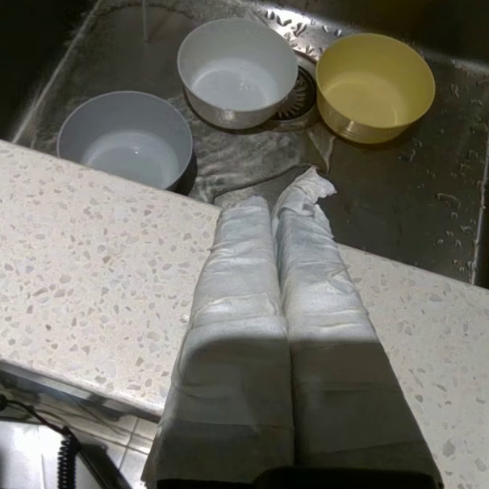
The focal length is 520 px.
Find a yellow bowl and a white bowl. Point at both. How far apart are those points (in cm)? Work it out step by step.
Yellow bowl: pixel (374, 75), depth ≈ 55.1 cm
White bowl: pixel (126, 135), depth ≈ 52.0 cm
Difference across the image ≈ 26.7 cm
Depth difference = 55.1 − 52.0 = 3.1 cm
Total distance = √(difference across the image² + depth difference²) = √(26.7² + 3.1²) = 26.9 cm
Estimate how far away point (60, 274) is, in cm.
22.7
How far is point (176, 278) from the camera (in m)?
0.23
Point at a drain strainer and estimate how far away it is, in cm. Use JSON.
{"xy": [298, 103], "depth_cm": 55.9}
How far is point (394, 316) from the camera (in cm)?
22.6
